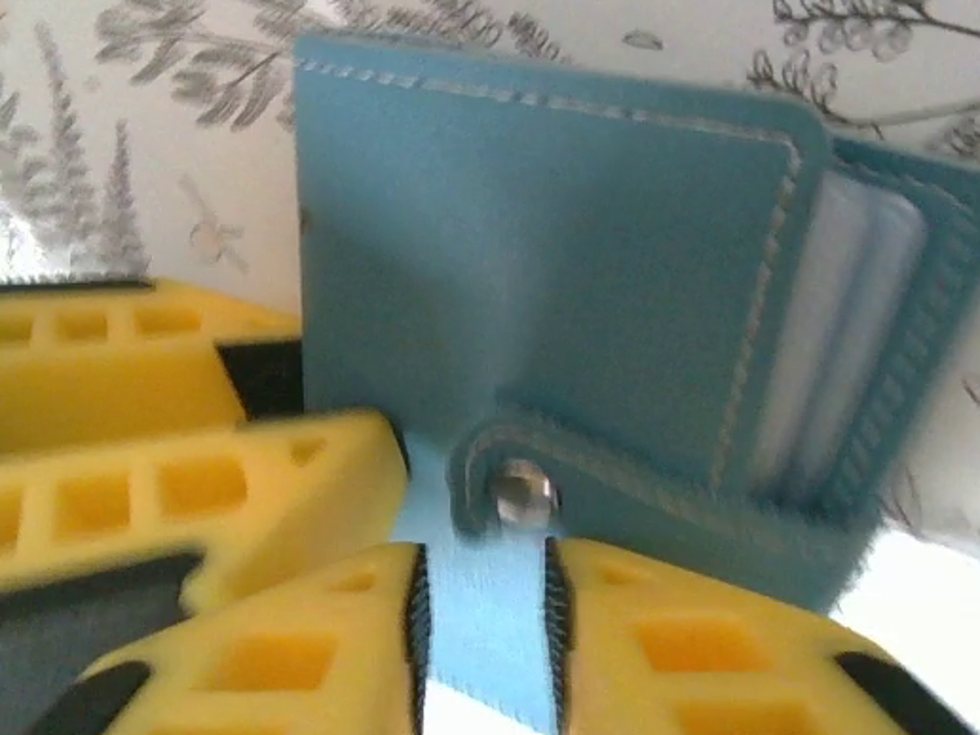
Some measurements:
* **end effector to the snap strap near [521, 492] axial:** 0.006 m
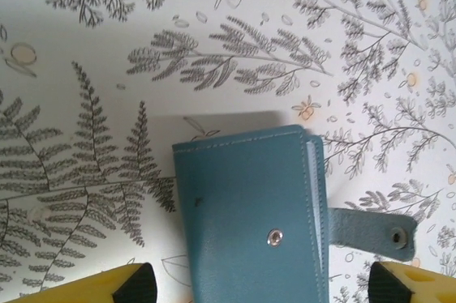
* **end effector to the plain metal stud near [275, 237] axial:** 0.050 m
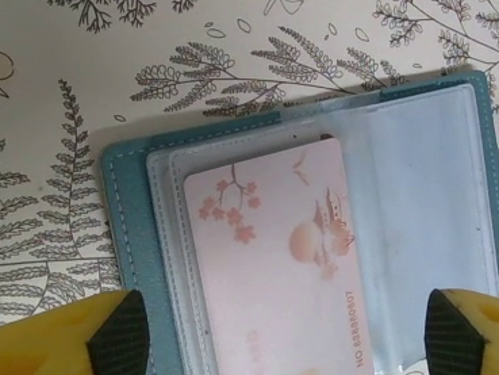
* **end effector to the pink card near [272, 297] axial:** 0.049 m
